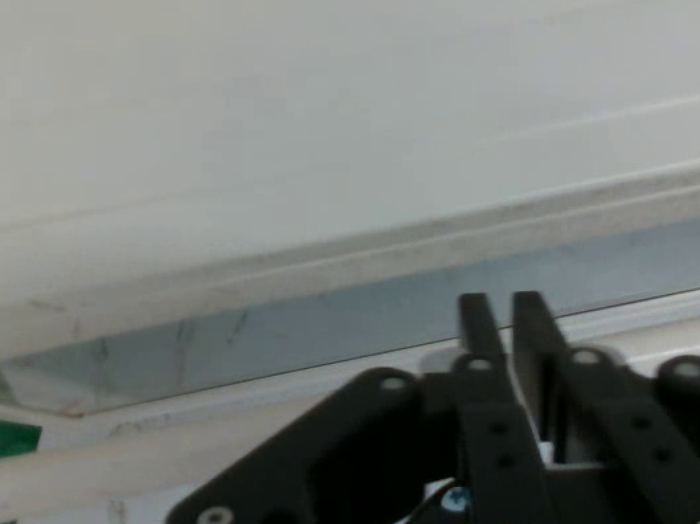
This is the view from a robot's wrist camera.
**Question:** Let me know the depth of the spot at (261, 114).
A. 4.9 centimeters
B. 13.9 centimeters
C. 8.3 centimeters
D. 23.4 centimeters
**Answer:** D

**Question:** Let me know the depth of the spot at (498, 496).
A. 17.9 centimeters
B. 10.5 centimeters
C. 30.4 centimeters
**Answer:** B

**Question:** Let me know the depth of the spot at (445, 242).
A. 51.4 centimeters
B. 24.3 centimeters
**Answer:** B

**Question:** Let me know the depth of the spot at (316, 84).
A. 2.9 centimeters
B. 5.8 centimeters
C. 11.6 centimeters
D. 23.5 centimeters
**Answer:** D

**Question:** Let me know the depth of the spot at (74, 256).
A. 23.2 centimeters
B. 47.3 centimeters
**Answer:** A

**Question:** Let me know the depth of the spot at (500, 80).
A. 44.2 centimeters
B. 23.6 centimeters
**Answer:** B

